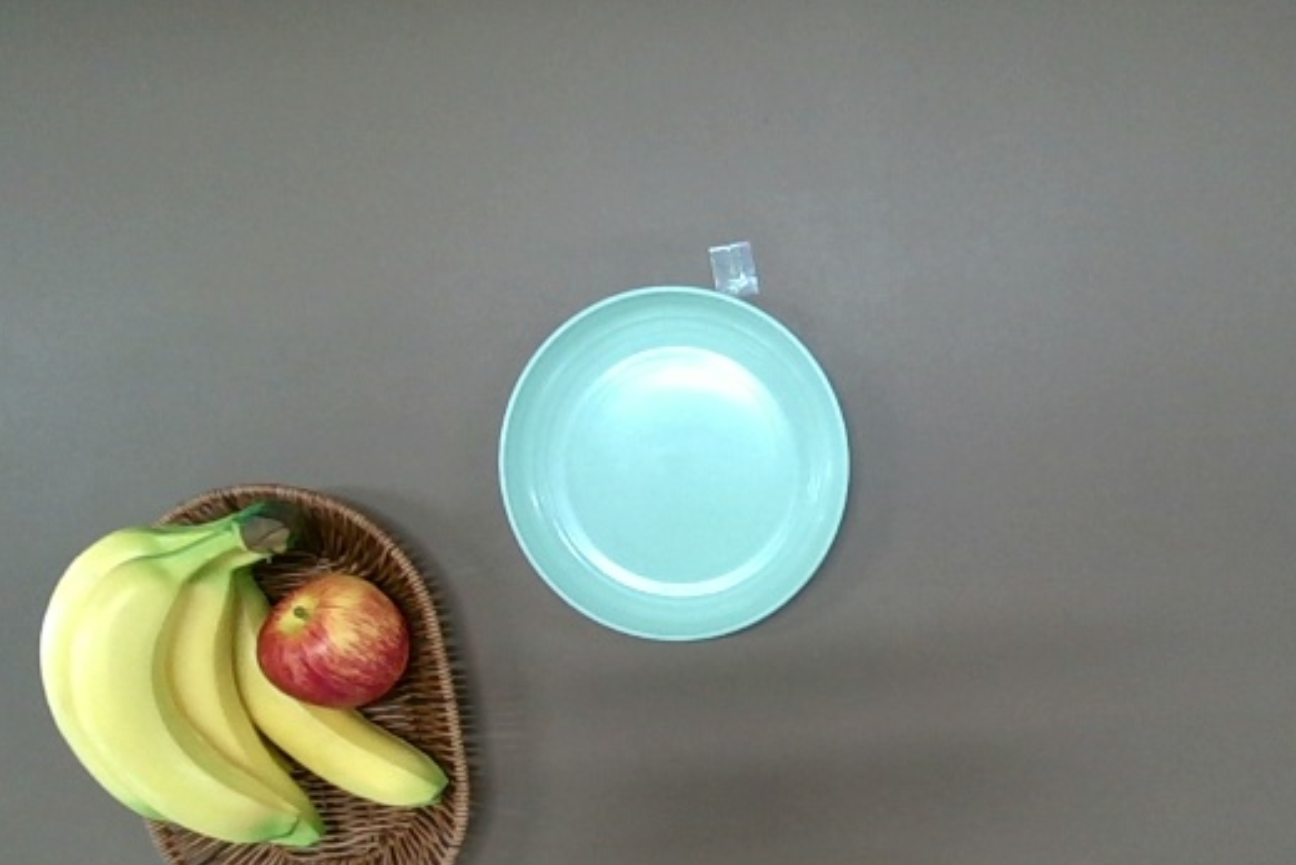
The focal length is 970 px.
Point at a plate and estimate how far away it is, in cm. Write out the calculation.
Position in the image: (674, 447)
Endpoints: (674, 287), (674, 639)
Size in pixels = 639 - 287 = 352 px
Real size: about 19.7 cm
Depth = focal length * real size / size in pixels = 970 * 19.7 / 352 = 54.3 cm
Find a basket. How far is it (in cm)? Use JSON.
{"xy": [385, 858], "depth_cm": 58.5}
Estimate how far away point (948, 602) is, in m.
0.565
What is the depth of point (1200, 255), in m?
0.528
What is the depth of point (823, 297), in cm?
54.2
